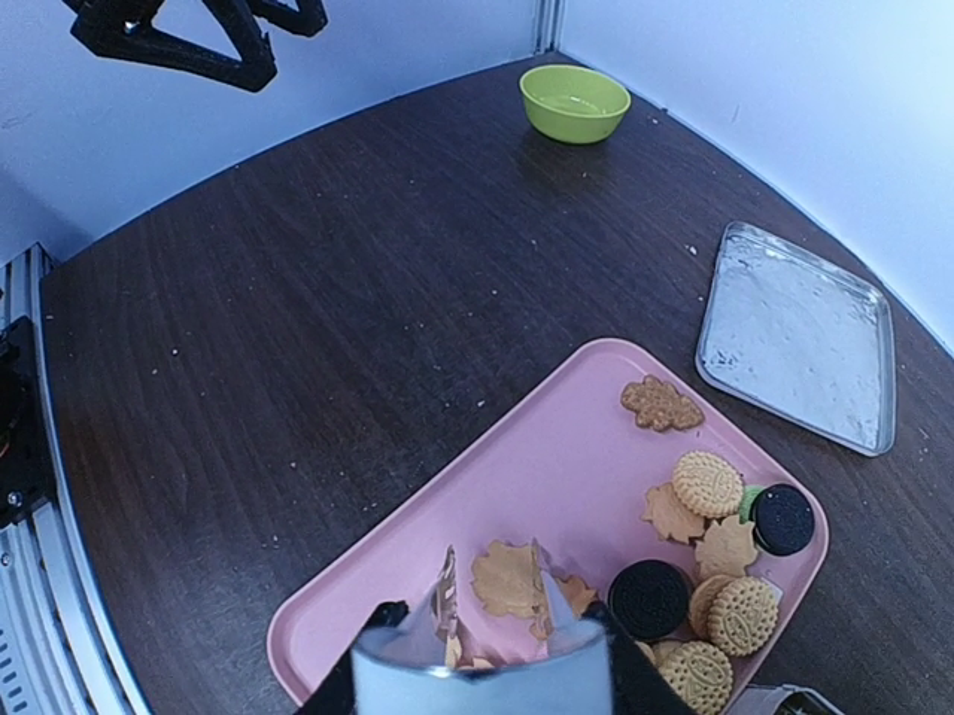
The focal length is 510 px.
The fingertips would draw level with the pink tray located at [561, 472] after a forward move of 18 centimeters.
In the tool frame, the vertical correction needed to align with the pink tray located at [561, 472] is 10 centimeters down.
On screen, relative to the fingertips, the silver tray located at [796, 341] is higher.
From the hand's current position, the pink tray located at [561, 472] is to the right.
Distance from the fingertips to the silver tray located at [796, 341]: 38 centimeters.
